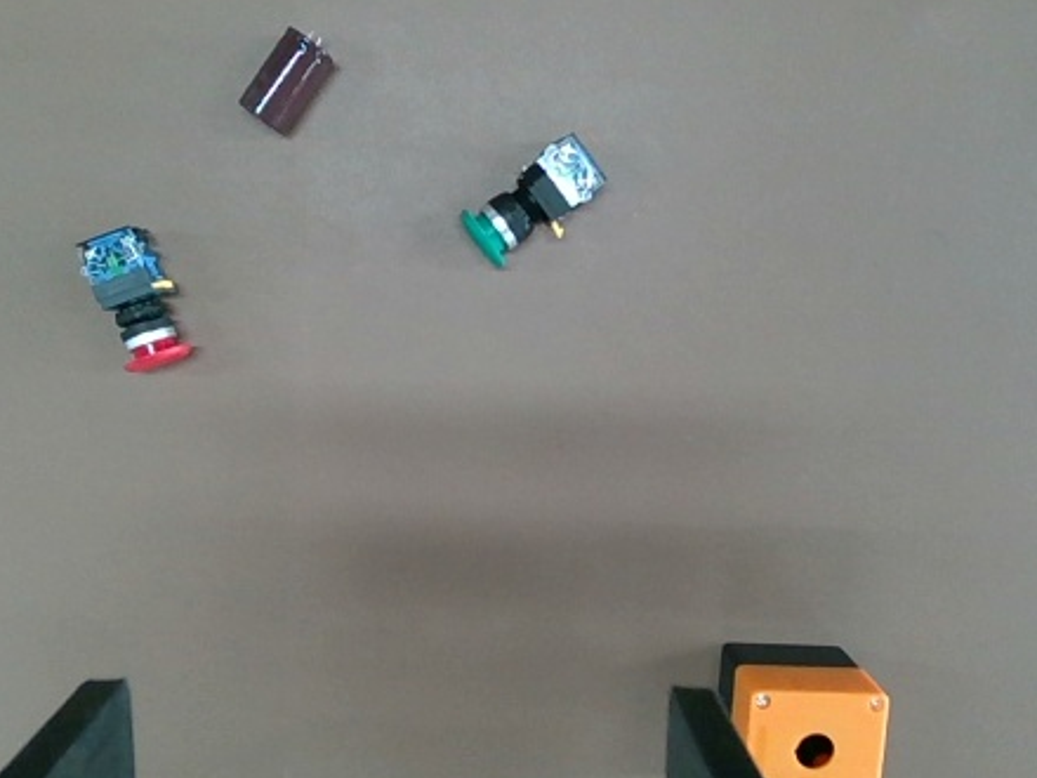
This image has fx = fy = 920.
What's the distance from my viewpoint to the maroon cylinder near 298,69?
49.6 centimetres
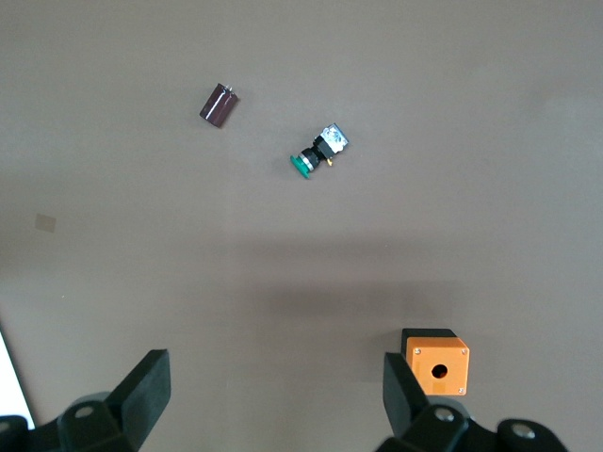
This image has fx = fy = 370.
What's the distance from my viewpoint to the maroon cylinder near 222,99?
48.9 centimetres
